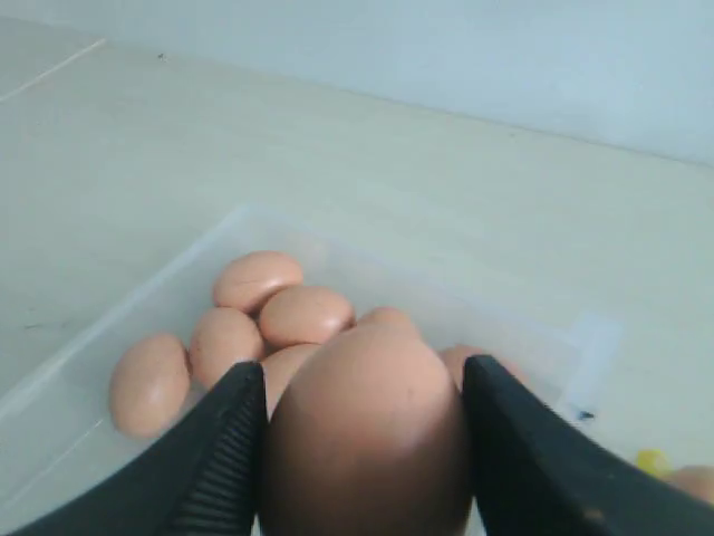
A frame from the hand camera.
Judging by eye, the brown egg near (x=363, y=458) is 9.1 centimeters from the camera.
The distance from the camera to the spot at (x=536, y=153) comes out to 45.9 centimeters.
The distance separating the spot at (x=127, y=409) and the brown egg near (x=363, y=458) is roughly 24.3 centimeters.
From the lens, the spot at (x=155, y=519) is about 6.4 centimeters away.
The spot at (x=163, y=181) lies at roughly 49.9 centimeters from the camera.
